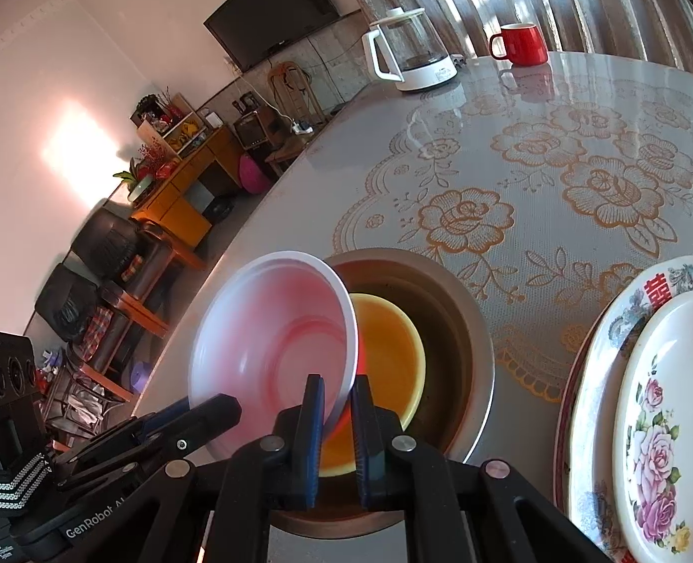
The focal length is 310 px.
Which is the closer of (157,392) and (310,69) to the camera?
(157,392)

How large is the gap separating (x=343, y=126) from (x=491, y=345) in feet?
1.830

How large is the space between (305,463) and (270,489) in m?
0.013

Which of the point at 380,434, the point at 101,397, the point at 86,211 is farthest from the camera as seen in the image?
the point at 86,211

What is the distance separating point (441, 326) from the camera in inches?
6.45

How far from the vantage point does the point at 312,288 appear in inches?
6.45

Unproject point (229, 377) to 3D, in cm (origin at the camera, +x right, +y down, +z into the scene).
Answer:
(-7.4, 6.0, 17.9)

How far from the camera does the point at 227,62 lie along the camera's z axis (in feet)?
6.338

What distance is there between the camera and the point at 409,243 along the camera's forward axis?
27.0 centimetres

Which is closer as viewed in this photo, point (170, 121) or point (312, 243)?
point (312, 243)

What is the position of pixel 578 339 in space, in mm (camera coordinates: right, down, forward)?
(145, 33, 148)

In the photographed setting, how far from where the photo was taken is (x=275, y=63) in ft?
6.018

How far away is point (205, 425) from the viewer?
0.130 m

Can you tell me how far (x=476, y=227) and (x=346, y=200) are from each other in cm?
17.2

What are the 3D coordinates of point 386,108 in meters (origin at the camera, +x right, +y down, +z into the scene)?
(0.080, -0.336, 0.526)

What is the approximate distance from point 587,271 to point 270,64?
2.468 metres

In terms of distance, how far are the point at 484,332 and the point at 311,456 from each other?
0.096 meters

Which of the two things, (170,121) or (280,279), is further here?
(170,121)

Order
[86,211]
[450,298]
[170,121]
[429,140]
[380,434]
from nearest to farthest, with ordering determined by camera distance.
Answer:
[380,434]
[450,298]
[429,140]
[86,211]
[170,121]

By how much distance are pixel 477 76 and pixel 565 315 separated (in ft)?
1.757

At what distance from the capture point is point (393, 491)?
0.212 feet

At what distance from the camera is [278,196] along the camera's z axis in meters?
0.478

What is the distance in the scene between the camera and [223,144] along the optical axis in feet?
8.383
